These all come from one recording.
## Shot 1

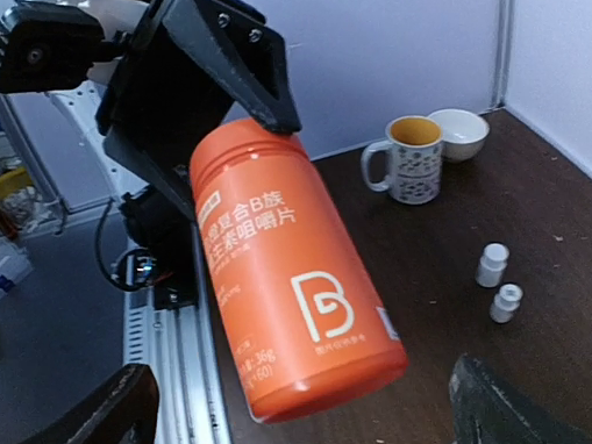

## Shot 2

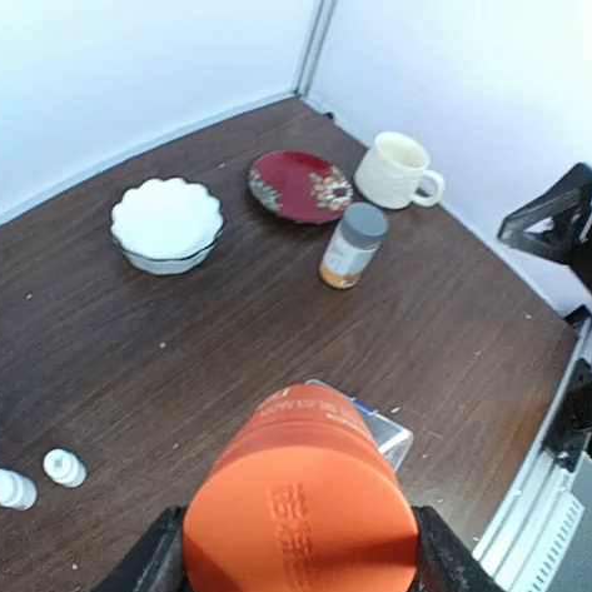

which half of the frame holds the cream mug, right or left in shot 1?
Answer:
Right.
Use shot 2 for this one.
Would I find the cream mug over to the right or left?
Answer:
Right.
